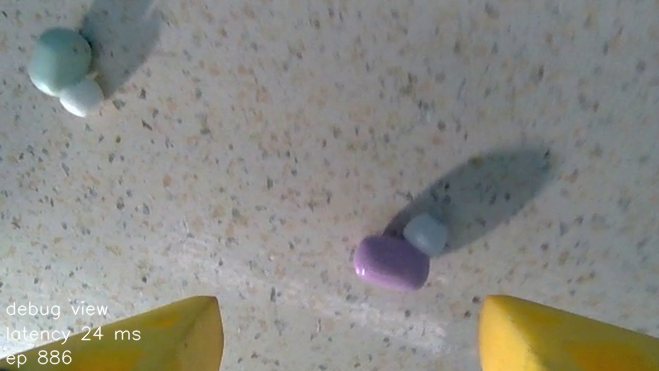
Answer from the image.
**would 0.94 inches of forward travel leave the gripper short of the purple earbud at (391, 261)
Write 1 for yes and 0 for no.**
1

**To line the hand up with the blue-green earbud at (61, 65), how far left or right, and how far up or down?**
3.4 inches left, 1.3 inches up

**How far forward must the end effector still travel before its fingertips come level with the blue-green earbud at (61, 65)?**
About 2.6 inches

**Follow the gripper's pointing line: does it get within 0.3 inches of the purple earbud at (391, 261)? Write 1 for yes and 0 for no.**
0

